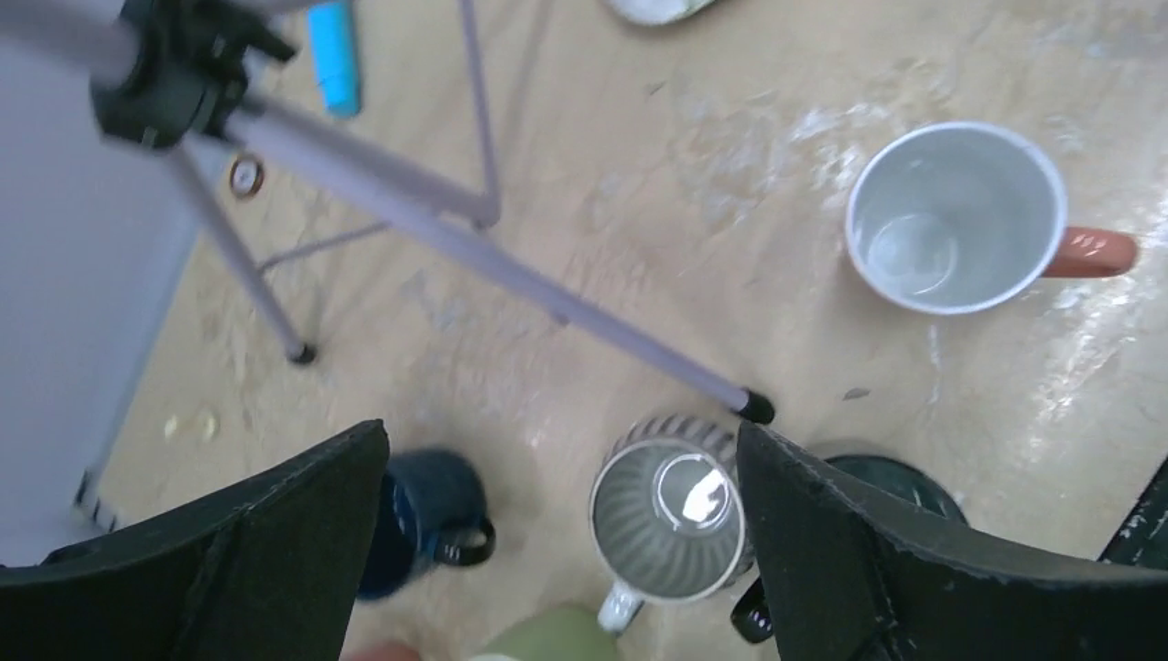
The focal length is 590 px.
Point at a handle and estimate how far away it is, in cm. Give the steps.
Pixel: (1097, 254)
Edge pixels: (1090, 229), (1090, 277)
Size in pixels = 277 − 229 = 48 px
True size ≈ 2.1 cm
Depth = focal length × true size ÷ size in pixels = 590 × 2.1 ÷ 48 = 25.8 cm
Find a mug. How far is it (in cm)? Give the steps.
Pixel: (431, 530)
Edge pixels: (397, 454), (427, 570)
Size in pixels = √((427 − 397)² + (570 − 454)²) = 120 px
True size ≈ 7.5 cm
Depth = focal length × true size ÷ size in pixels = 590 × 7.5 ÷ 120 = 36.9 cm
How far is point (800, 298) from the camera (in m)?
0.360
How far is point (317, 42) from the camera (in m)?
0.469
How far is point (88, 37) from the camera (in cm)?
17.8
